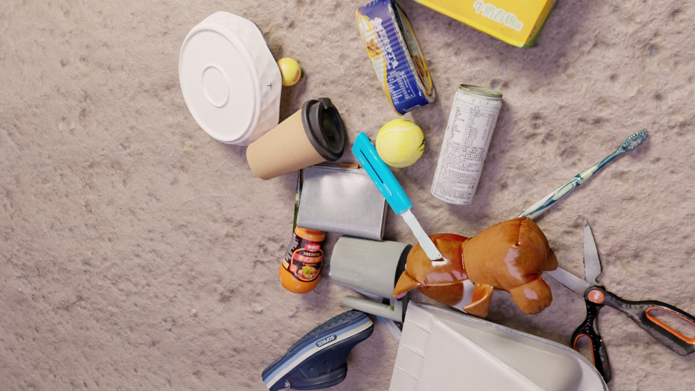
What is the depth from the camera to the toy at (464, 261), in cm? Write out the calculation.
Opposite edges: (400, 275), (557, 265)
Physical size parallel to the image plane ≈ 20.1 cm
Size in the image = √((557 - 400)² + (275 - 265)²) = 157 px
Focal length ≈ 500 px
Depth = focal length · physical size / size in the image = 500 · 20.1 / 157 = 64.0 cm
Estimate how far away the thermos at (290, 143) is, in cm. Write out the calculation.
Opposite edges: (246, 151), (344, 125)
Physical size parallel to the image plane ≈ 14.7 cm
Size in the image = √((344 - 246)² + (151 - 125)²) = 101 px
Depth = focal length · physical size / size in the image = 500 · 14.7 / 101 = 72.8 cm
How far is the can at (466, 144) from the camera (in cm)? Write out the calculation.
Opposite edges: (481, 87), (451, 203)
Physical size parallel to the image plane ≈ 15.4 cm
Size in the image = √((481 - 451)² + (203 - 87)²) = 120 px
Depth = focal length · physical size / size in the image = 500 · 15.4 / 120 = 64.2 cm
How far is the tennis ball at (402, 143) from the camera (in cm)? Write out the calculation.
Opposite edges: (374, 143), (425, 143)
Physical size parallel to the image plane ≈ 6.8 cm
Size in the image = 425 - 374 = 51 px
Depth = focal length · physical size / size in the image = 500 · 6.8 / 51 = 66.7 cm
